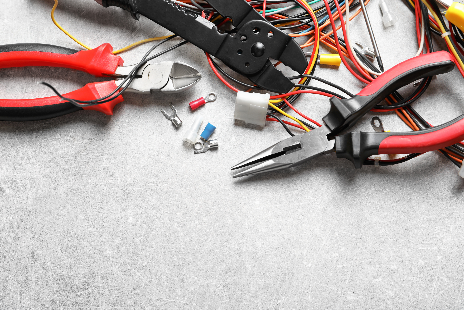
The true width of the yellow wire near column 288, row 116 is 0.2 cm.
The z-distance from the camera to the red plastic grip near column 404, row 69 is 19.8 cm.
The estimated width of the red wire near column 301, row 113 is 0.2 cm.
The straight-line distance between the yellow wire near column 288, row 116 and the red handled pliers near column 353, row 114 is 4.0 cm.
